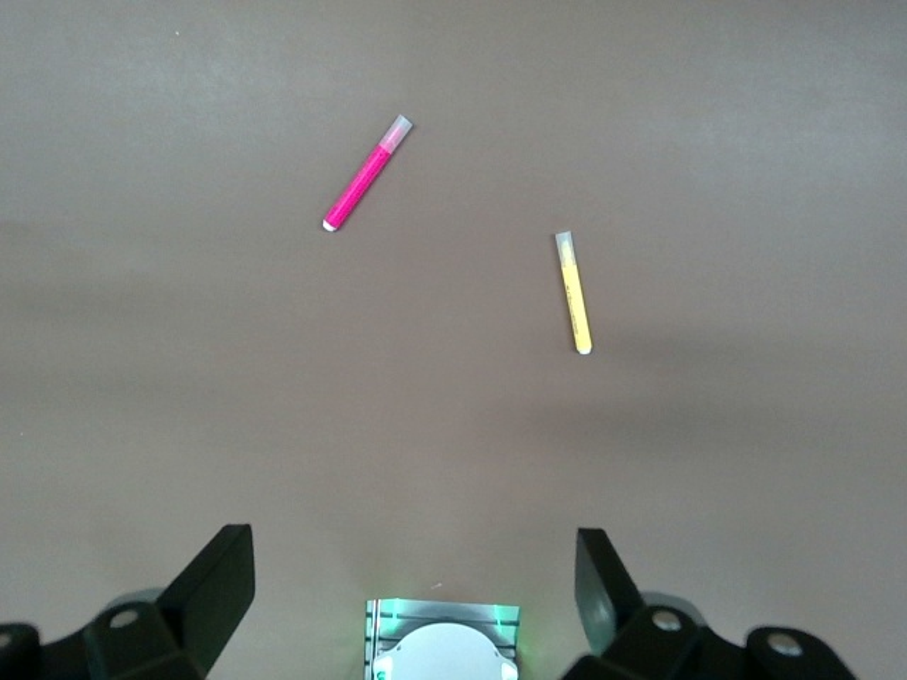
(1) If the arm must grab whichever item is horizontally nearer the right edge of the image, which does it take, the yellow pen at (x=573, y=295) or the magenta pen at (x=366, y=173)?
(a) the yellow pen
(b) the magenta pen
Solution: a
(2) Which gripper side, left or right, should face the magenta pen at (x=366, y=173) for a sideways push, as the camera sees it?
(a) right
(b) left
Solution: b
